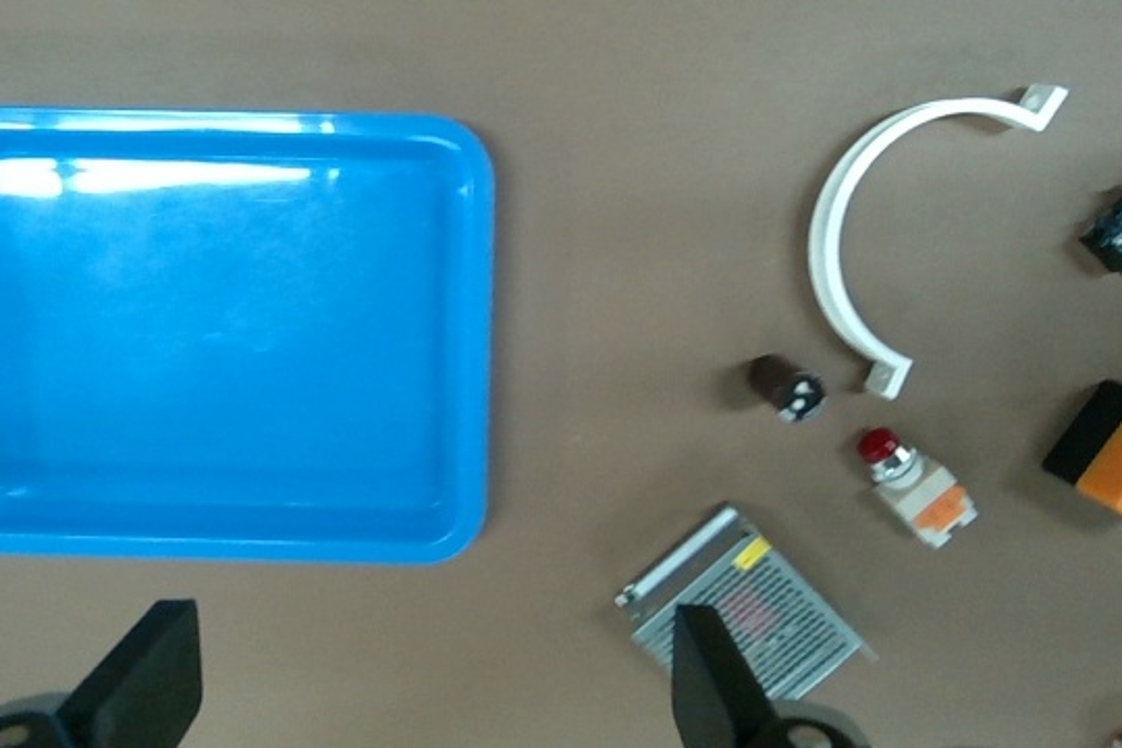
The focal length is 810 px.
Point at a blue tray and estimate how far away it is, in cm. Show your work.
Location: (200, 329)
Opposite edges: (185, 554), (192, 112)
Size in pixels = √((192 - 185)² + (554 - 112)²) = 442 px
Physical size ≈ 26.1 cm
Depth = focal length · physical size / size in pixels = 810 · 26.1 / 442 = 47.8 cm
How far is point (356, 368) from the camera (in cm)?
49.6
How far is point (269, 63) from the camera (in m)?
0.460
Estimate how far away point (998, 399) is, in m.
0.512
